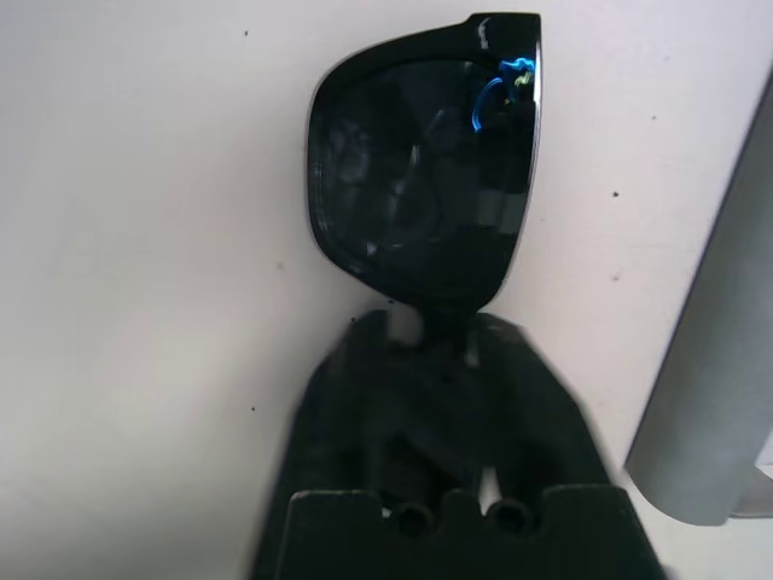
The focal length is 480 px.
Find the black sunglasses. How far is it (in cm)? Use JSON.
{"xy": [422, 181], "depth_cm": 11.0}
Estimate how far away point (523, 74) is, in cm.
9.7
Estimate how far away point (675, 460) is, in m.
0.157
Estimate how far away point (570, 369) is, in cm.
15.6
